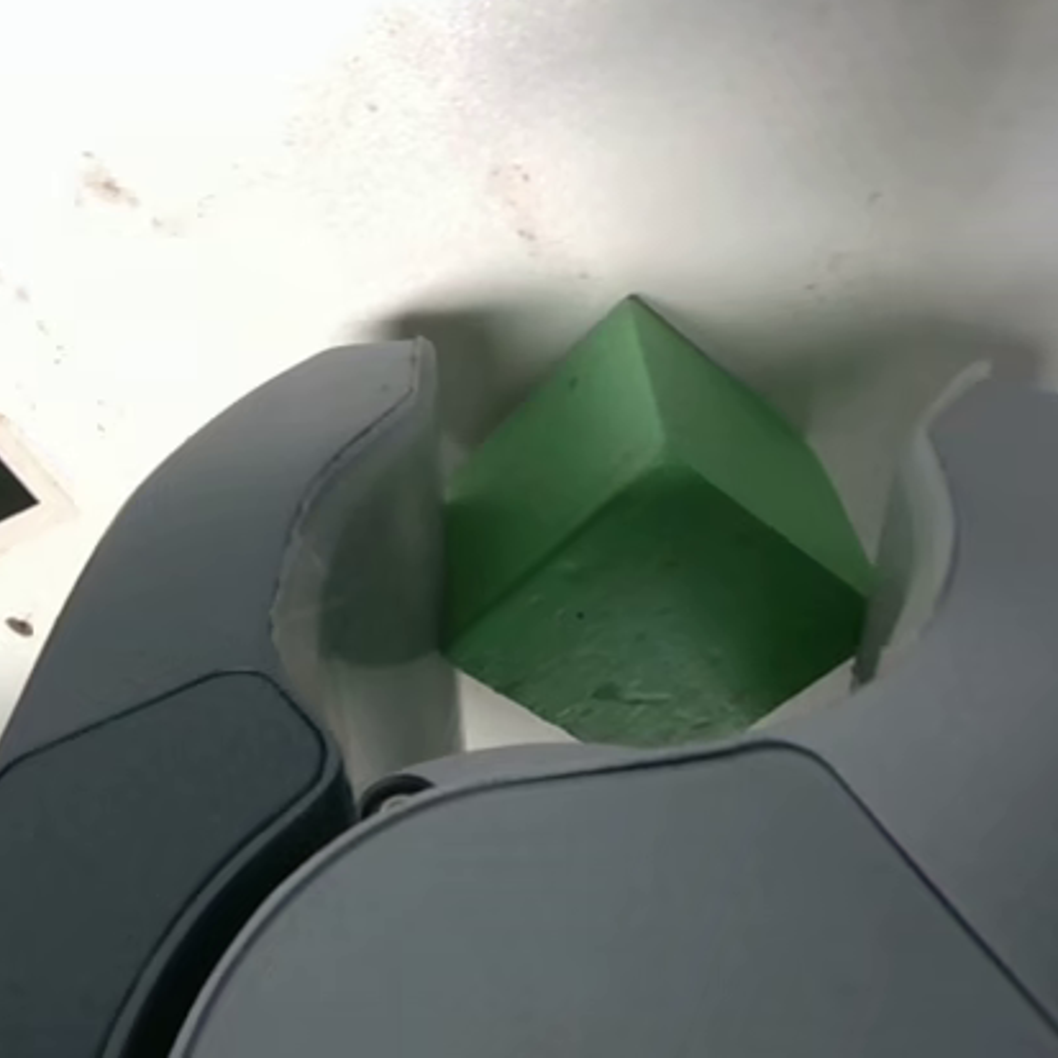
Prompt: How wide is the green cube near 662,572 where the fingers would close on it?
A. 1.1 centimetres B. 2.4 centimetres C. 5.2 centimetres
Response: C

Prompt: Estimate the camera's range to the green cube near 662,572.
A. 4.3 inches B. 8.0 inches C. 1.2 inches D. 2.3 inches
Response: A

